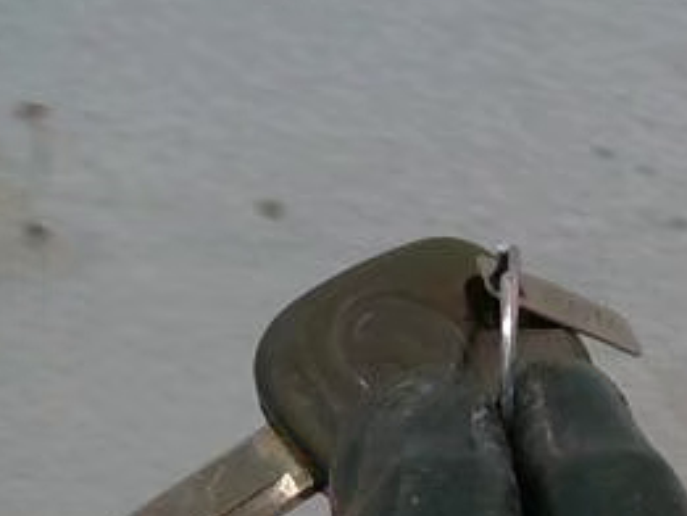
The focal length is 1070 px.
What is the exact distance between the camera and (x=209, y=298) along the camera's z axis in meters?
0.23

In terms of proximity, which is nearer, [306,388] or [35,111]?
[306,388]

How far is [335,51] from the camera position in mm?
210

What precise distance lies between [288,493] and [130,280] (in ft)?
0.43

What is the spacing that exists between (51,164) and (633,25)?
0.390 feet

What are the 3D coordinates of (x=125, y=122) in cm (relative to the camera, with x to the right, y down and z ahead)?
(-4.4, -2.6, 22.2)

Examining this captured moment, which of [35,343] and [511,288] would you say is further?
[35,343]

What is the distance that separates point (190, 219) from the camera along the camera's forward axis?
228 mm

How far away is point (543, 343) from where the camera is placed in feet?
0.38

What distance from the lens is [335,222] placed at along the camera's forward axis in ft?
0.73

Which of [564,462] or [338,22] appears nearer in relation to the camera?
[564,462]

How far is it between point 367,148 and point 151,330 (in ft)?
0.21

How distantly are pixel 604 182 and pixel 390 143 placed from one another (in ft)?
0.14

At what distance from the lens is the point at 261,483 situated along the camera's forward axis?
0.370ft

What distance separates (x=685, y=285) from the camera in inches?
8.47

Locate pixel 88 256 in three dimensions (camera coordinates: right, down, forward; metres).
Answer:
(-0.054, 0.000, 0.235)

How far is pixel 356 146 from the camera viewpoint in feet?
0.71
